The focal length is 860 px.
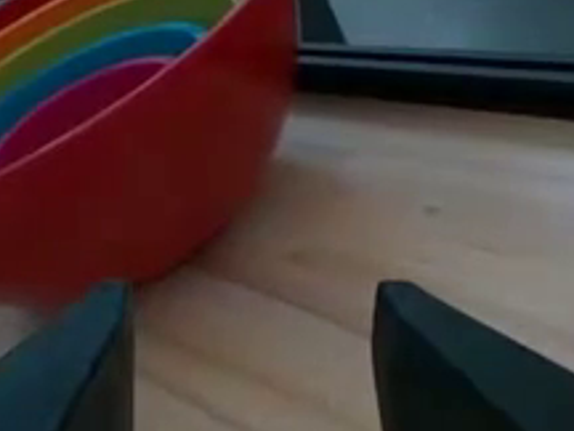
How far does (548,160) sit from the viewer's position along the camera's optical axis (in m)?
0.345

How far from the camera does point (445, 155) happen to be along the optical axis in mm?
378

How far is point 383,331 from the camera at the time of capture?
4.17 inches

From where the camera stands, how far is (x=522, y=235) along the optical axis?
319mm

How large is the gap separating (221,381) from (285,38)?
0.461 ft

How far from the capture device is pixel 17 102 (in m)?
0.472

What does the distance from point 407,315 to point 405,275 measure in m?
0.232

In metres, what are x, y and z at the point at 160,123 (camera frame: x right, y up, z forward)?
(-0.047, 0.033, 0.310)

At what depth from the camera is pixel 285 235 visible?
0.380 metres

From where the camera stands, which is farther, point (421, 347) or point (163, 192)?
point (163, 192)

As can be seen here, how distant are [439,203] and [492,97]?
0.074 m

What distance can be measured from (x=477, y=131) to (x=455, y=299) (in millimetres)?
103

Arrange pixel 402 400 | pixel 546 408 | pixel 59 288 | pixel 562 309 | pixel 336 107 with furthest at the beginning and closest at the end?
pixel 336 107, pixel 59 288, pixel 562 309, pixel 402 400, pixel 546 408

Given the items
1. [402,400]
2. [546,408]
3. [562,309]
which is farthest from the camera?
[562,309]

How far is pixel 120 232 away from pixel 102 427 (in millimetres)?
253

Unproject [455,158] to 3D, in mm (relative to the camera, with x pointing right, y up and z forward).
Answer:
(69, 24, 372)

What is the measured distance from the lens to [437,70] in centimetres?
41.9

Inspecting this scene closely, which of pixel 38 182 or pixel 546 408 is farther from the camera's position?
pixel 38 182

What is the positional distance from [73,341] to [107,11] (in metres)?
0.424

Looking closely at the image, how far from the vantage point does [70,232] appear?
31.6cm

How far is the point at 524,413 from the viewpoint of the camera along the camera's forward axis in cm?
7.5

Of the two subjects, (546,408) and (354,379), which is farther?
(354,379)

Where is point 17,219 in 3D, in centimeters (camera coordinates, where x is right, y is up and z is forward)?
(-9.8, -0.1, 30.4)
